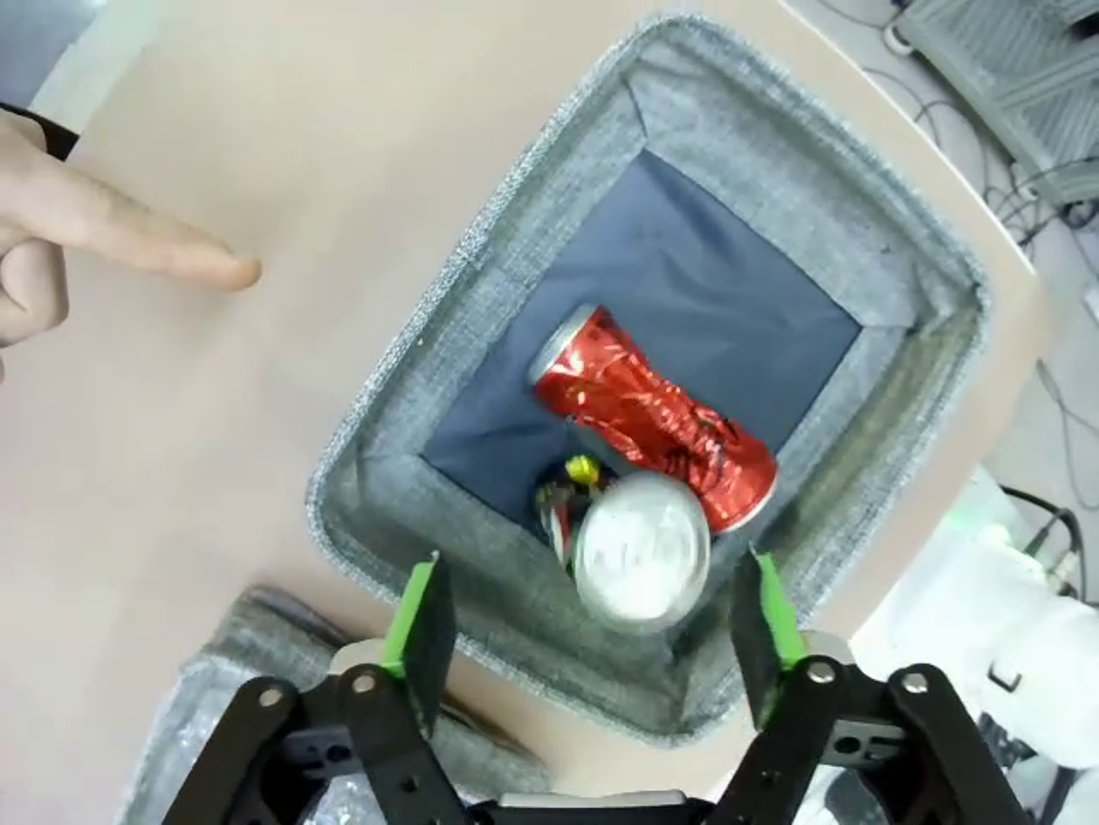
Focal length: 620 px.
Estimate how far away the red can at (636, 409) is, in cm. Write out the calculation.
Real size ≈ 12.4 cm
Edges: (557, 343), (757, 511)
Size in the image = √((757 - 557)² + (511 - 343)²) = 261 px
Distance = focal length · real size / size in the image = 620 · 12.4 / 261 = 29.5 cm
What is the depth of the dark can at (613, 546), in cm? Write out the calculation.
Real size ≈ 5.3 cm
Edges: (568, 571), (696, 500)
Size in the image = √((696 - 568)² + (571 - 500)²) = 146 px
Distance = focal length · real size / size in the image = 620 · 5.3 / 146 = 22.5 cm
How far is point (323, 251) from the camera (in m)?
0.310
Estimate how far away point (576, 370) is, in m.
0.298
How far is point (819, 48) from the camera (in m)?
0.310
